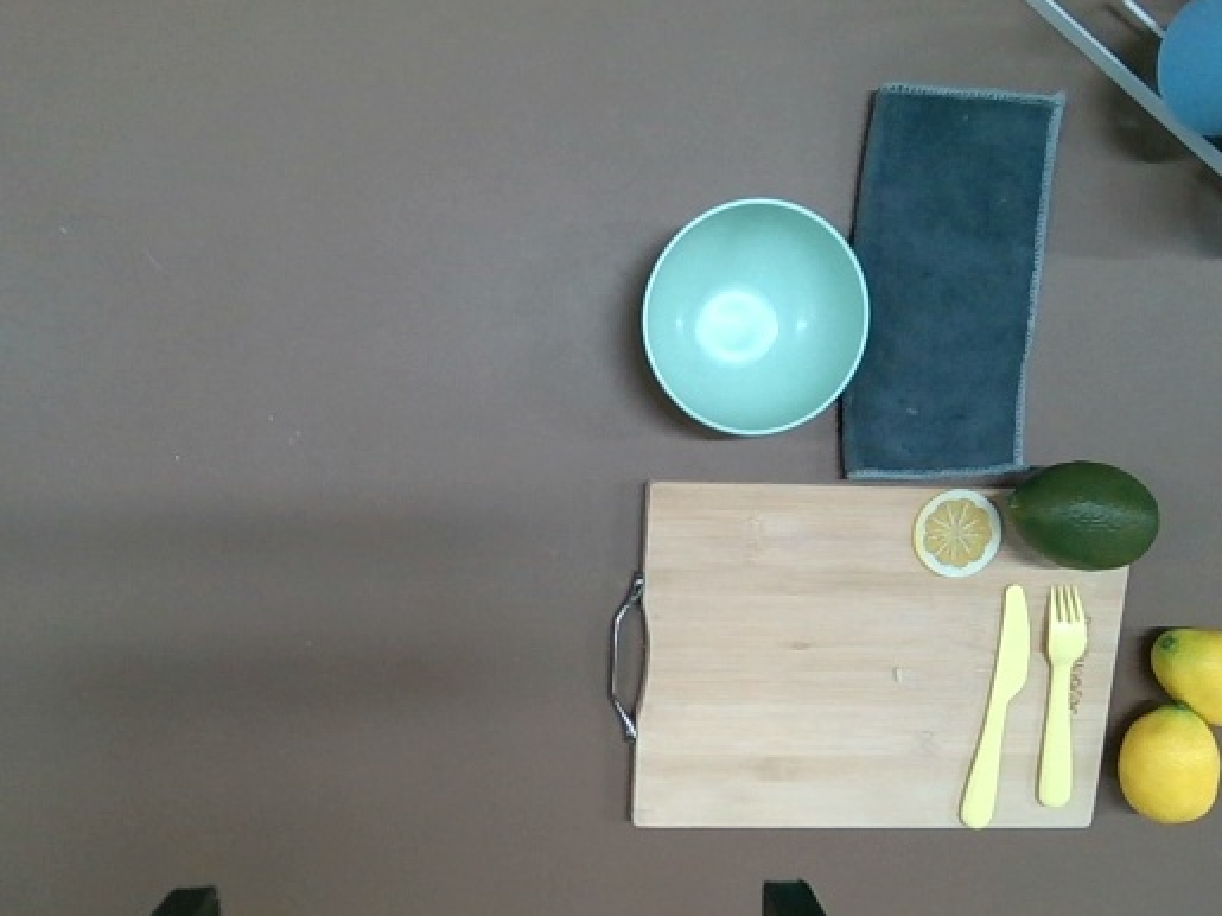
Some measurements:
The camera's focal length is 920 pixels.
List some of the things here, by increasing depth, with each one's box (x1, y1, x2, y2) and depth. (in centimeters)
1. green avocado: [1006, 460, 1160, 570]; 54.4 cm
2. mint green bowl: [643, 199, 871, 437]; 57.0 cm
3. dark blue cloth: [840, 83, 1065, 479]; 57.2 cm
4. lemon slice: [914, 489, 1001, 579]; 59.8 cm
5. yellow lemon: [1118, 702, 1222, 823]; 60.3 cm
6. wooden cutting board: [631, 482, 1127, 828]; 61.1 cm
7. yellow fork: [1037, 586, 1087, 807]; 61.1 cm
8. yellow knife: [961, 584, 1030, 828]; 61.8 cm

